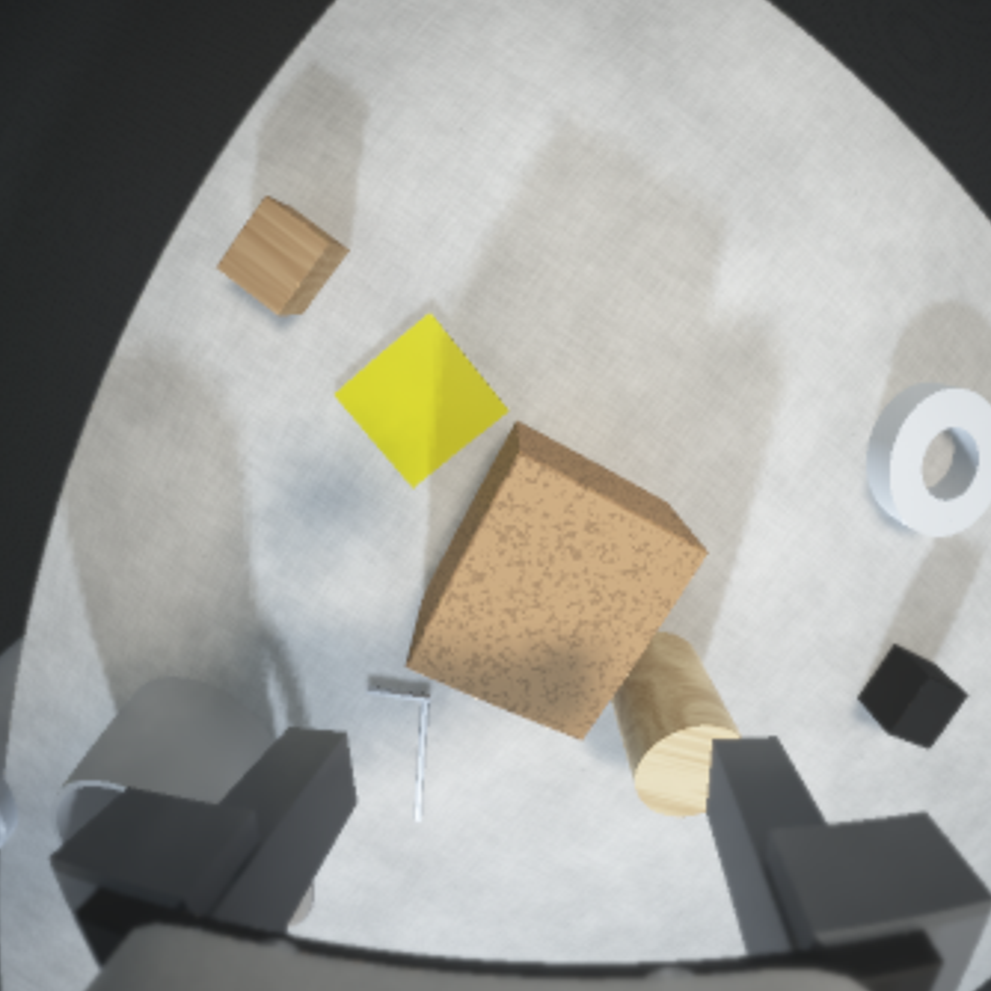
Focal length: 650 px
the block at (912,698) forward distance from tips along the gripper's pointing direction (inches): 6
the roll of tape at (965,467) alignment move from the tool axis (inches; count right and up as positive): +7, +2
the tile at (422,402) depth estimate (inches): 9
